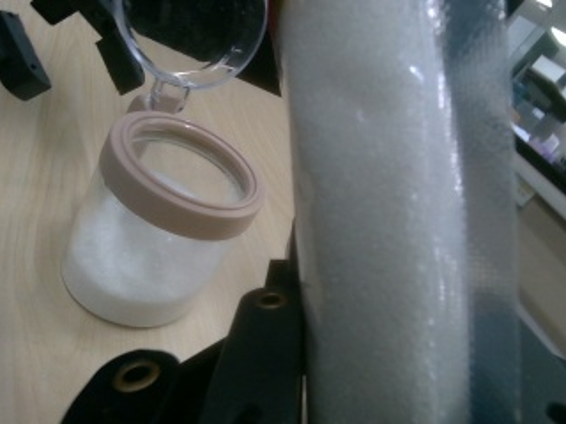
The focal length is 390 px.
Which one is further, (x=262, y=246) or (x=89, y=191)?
(x=262, y=246)

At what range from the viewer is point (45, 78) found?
22.4cm

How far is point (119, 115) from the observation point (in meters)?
0.36

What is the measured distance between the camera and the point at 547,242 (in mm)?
863

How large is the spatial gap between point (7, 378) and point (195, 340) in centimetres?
8.8

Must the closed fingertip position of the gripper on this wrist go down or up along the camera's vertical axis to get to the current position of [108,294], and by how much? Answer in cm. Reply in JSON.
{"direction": "down", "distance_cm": 3.5}

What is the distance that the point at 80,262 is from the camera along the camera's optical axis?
0.667 ft

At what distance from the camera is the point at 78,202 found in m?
0.27

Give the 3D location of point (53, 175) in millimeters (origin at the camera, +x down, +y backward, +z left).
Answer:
(-24, -271, 153)

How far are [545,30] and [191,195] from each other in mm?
3141

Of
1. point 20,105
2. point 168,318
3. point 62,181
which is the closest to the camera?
point 168,318

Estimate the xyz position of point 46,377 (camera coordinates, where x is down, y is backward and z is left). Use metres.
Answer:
(0.075, -0.182, 0.106)

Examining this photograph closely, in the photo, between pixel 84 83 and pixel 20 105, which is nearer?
pixel 20 105

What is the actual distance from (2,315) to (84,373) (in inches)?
1.85

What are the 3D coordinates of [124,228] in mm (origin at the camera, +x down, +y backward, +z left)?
(8, -181, 71)

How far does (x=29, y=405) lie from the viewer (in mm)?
171

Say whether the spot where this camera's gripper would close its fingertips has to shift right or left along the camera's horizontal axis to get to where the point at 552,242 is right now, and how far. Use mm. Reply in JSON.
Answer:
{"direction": "right", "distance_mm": 617}

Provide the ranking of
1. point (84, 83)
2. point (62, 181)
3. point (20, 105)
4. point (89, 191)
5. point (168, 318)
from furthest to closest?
point (84, 83) → point (20, 105) → point (62, 181) → point (168, 318) → point (89, 191)

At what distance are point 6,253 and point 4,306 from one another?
0.03 metres

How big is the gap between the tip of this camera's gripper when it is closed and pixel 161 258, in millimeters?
110

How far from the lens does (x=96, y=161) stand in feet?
0.99

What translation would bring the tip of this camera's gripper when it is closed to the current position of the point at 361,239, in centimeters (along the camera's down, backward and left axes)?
(-0.2, 5.3, 0.6)

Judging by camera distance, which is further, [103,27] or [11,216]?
[103,27]

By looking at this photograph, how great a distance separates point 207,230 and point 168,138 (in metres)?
0.07

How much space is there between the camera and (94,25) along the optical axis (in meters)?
0.28

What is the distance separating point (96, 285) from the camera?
0.20 meters

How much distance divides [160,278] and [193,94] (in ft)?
1.08
